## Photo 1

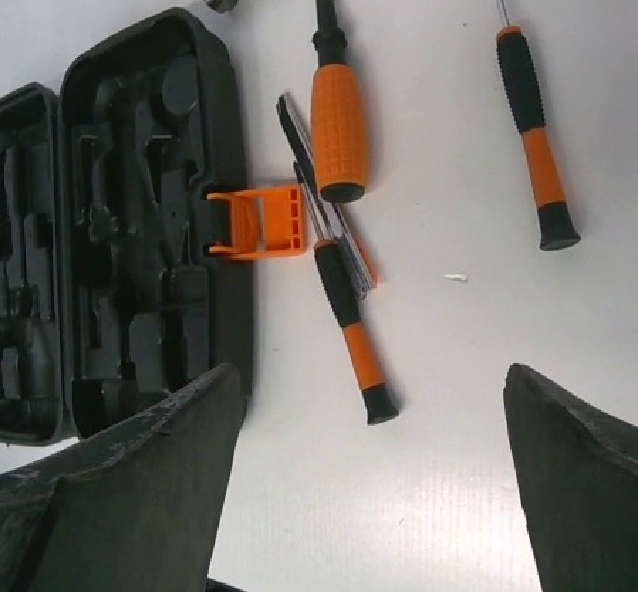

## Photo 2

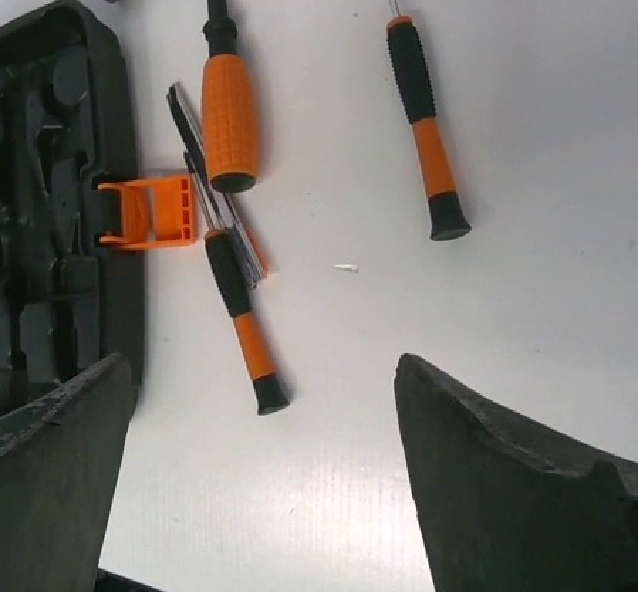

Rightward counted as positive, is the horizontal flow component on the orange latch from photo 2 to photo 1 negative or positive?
positive

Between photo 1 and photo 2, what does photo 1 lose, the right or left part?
right

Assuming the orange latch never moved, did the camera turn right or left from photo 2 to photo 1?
left

